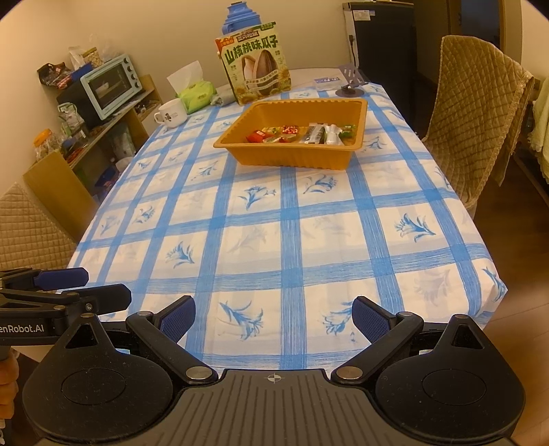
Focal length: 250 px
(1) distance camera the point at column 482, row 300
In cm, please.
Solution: Its depth is about 24.0 cm.
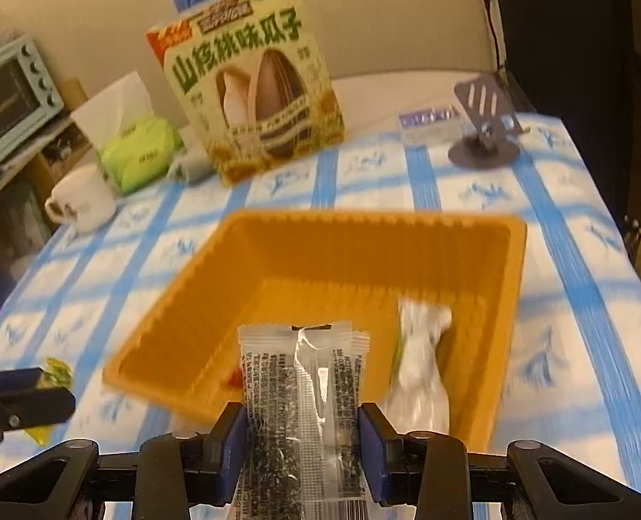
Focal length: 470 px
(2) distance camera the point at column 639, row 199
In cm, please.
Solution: Its depth is about 152.9 cm.
